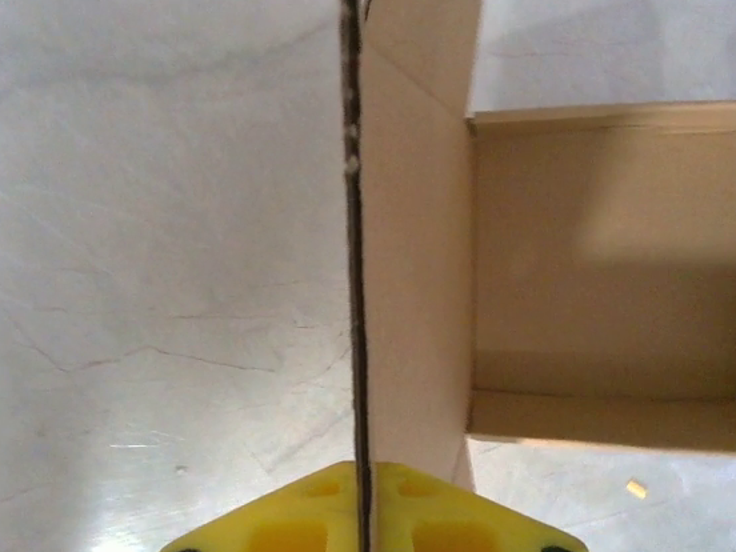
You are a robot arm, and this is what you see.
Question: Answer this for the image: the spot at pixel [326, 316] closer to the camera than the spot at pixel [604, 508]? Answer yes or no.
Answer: Yes

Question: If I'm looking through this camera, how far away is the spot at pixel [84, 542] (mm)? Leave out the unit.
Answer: 228

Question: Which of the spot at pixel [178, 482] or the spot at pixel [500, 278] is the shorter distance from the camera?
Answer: spot at pixel [178, 482]

